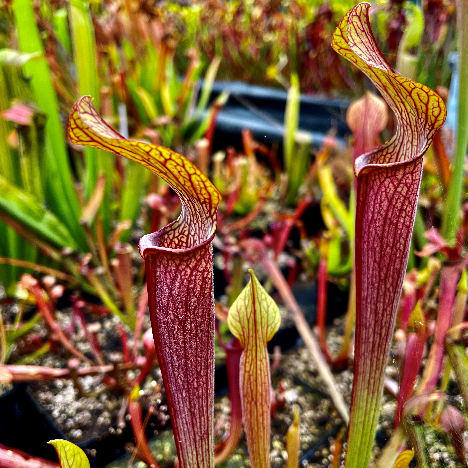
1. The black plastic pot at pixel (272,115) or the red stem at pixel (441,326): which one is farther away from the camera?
I think the black plastic pot.
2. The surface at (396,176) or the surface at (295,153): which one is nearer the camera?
The surface at (396,176) is closer to the camera.
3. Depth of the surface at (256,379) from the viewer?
Around 23.5 centimetres.
